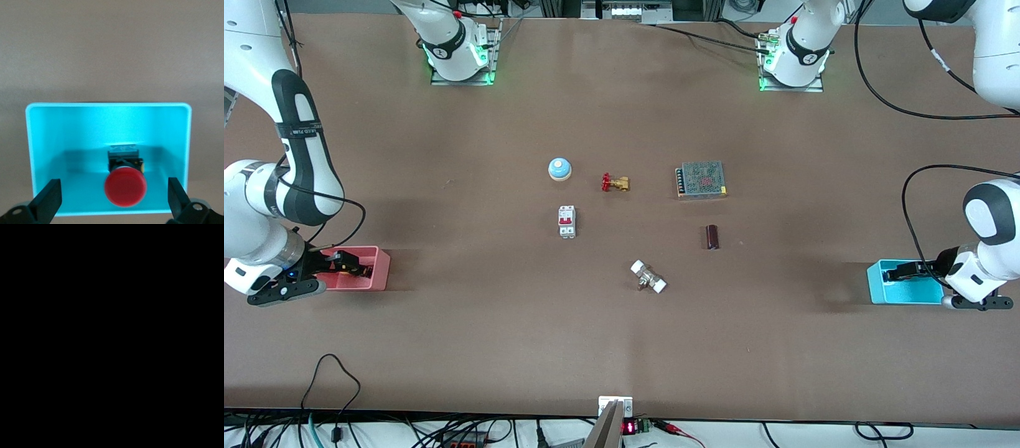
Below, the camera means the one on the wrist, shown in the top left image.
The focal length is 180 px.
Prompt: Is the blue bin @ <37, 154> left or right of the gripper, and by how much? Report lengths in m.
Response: left: 0.073 metres

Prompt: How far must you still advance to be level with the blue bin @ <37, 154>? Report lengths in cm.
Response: 0.5 centimetres

